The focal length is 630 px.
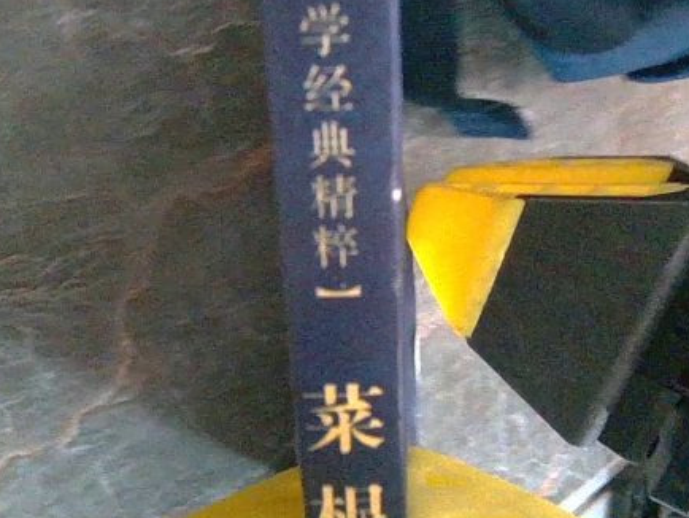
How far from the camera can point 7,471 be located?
129mm

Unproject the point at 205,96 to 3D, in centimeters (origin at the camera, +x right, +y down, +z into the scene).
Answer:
(-3.2, -3.8, 14.6)

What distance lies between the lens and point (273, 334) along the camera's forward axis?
171 mm

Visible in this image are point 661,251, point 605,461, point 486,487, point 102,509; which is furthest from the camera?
point 605,461

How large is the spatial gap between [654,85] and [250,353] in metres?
0.264

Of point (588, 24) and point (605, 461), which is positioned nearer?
point (588, 24)

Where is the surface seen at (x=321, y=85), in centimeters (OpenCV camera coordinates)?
(-0.2, -1.3, 4.7)

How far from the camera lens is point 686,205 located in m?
0.116

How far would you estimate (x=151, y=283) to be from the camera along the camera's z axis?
5.68 inches

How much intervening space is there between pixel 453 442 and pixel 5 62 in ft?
0.633

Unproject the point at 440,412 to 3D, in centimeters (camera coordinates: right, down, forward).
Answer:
(3.5, 5.6, 22.9)

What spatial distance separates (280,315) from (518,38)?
5.40 inches

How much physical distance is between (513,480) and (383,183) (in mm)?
261

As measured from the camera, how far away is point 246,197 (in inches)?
6.22

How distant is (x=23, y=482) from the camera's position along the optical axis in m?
0.132

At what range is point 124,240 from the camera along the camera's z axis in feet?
0.453

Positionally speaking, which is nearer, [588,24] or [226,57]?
[226,57]

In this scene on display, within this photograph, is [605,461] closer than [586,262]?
No

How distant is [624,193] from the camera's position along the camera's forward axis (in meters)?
0.130

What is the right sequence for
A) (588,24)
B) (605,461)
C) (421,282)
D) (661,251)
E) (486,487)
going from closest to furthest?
(486,487) < (661,251) < (588,24) < (421,282) < (605,461)

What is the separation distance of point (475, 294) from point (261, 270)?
5.7 cm

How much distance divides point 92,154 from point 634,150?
269 millimetres

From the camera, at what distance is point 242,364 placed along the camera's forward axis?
16.5cm
